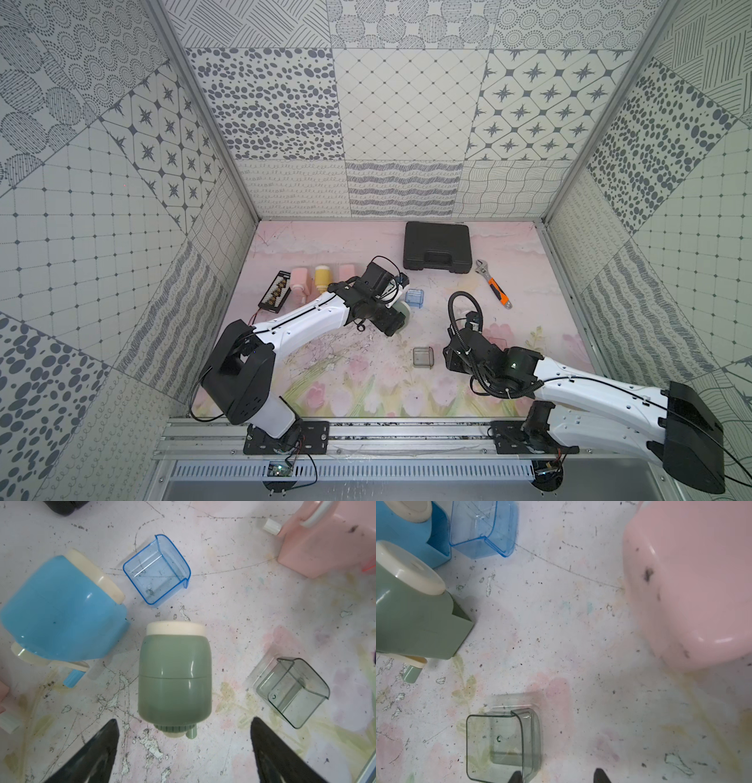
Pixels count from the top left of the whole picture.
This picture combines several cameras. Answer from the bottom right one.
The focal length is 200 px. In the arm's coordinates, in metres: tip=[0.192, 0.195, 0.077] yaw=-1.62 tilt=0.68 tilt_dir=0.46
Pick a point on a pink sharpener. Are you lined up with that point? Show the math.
Pink sharpener: at (726, 581)
Where the gripper would land if it went straight down: (587, 748)
Error right in the image ≈ 0.067 m
Error up in the image ≈ 0.074 m
Image right, in the arm's axes = (cos(yaw), sin(yaw)) = (cos(-1.62), sin(-1.62)) = (-0.049, -0.999)
Image up, in the arm's axes = (-sin(yaw), cos(yaw)) = (0.999, -0.049)
Move = error right × image right + error up × image up = 0.067 × (-0.049, -0.999) + 0.074 × (0.999, -0.049) = (0.071, -0.071) m
Target = tip + move = (0.192, 0.195) + (0.071, -0.071) = (0.263, 0.124) m
Distance to move = √(0.071² + (-0.071)²) = 0.100 m
Lined up (within 0.02 m)? 0.100 ≥ 0.02, so no
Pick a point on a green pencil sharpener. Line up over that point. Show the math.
Green pencil sharpener: at (397, 617)
Where the gripper would land if it went straight down: (587, 748)
Error right in the image ≈ -0.124 m
Error up in the image ≈ 0.092 m
Image right, in the arm's axes = (cos(yaw), sin(yaw)) = (cos(-1.62), sin(-1.62)) = (-0.049, -0.999)
Image up, in the arm's axes = (-sin(yaw), cos(yaw)) = (0.999, -0.049)
Move = error right × image right + error up × image up = -0.124 × (-0.049, -0.999) + 0.092 × (0.999, -0.049) = (0.098, 0.119) m
Target = tip + move = (0.192, 0.195) + (0.098, 0.119) = (0.290, 0.314) m
Distance to move = √(0.098² + 0.119²) = 0.154 m
Lined up already (within 0.02 m)? 0.154 ≥ 0.02, so no
